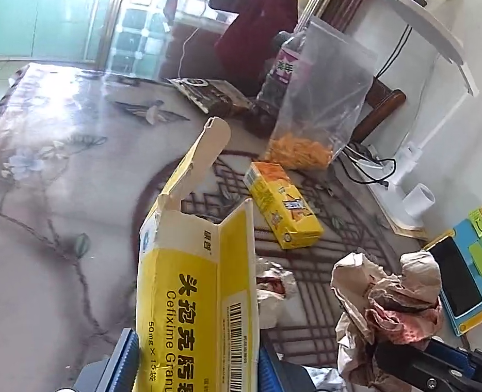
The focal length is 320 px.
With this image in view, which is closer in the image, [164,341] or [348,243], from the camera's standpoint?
[164,341]

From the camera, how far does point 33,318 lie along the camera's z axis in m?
0.215

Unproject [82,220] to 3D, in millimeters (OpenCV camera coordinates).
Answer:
(-170, 22, 312)

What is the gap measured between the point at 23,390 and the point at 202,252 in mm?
199

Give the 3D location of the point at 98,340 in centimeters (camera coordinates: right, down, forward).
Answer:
(-12.0, 12.1, 23.0)

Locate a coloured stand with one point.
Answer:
(474, 274)

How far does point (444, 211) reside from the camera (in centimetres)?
65.0

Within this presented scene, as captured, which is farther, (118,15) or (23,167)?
(118,15)

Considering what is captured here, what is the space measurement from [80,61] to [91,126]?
2.210 meters

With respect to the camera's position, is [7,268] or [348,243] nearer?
[7,268]

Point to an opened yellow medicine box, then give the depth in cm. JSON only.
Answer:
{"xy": [190, 326], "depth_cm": 11.1}

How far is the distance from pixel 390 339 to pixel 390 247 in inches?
18.65

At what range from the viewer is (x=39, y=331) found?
0.688 feet

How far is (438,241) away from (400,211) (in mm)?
113

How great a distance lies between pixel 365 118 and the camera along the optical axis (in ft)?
2.803

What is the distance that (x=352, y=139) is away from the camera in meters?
0.881

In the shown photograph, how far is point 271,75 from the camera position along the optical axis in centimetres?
55.0

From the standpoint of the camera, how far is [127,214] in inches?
13.59

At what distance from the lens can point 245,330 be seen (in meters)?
0.106
